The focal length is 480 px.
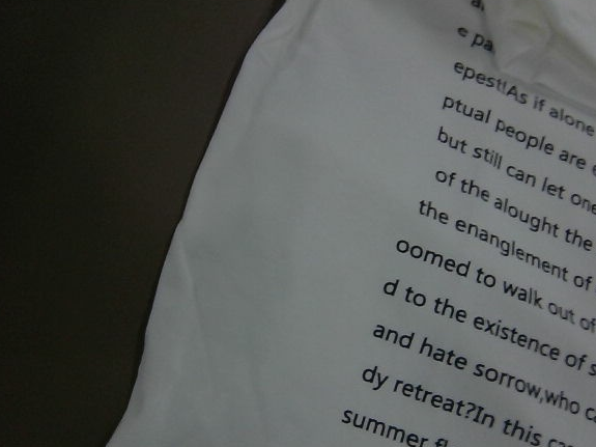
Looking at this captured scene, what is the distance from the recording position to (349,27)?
26.1 centimetres

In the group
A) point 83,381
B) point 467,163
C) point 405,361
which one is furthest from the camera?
point 467,163

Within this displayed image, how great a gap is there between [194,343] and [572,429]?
7.92 inches

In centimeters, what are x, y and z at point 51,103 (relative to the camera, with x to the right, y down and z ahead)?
(-11.7, -5.7, 22.7)

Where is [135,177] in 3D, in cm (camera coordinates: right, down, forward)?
(-7.7, -2.2, 22.9)

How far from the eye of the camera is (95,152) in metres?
0.227

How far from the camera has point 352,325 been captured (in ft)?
0.774

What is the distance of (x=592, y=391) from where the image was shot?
257mm

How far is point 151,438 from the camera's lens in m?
0.212

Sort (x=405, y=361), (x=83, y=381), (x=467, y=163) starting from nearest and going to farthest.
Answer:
(x=83, y=381), (x=405, y=361), (x=467, y=163)

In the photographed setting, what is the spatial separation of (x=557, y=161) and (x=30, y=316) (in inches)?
11.14

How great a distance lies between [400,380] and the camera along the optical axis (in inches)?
9.33

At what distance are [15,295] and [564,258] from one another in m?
0.277

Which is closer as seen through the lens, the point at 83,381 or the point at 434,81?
the point at 83,381

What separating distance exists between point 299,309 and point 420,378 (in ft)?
0.231

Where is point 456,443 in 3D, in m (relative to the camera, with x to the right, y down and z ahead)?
(0.079, 0.109, 0.238)

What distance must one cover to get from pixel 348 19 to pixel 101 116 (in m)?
0.138

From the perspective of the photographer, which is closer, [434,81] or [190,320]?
[190,320]

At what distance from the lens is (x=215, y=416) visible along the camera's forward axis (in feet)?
0.715

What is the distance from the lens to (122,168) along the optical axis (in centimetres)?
22.8

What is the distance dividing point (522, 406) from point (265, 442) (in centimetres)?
13.4

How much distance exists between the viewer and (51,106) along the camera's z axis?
0.743ft
